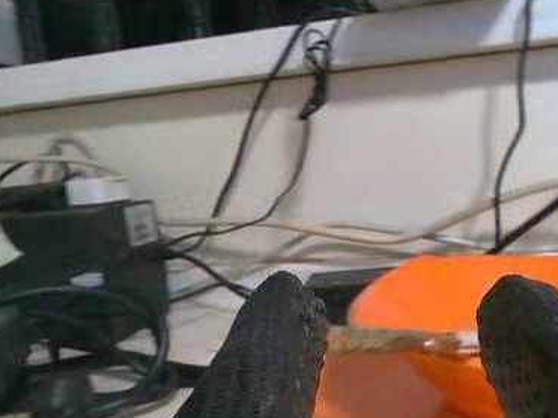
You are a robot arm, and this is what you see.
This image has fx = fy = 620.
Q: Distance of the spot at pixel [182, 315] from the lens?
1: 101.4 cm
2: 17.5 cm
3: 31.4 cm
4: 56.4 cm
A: 4
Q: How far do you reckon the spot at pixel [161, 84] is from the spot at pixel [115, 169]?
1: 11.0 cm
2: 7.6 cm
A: 1
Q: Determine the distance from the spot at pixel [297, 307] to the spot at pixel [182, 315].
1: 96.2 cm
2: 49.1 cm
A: 2
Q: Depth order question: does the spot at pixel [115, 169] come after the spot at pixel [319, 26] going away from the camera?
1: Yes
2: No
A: 1
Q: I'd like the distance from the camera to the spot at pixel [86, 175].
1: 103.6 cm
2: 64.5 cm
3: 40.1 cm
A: 2
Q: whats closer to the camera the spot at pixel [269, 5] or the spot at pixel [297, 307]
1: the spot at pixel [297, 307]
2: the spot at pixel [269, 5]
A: 1
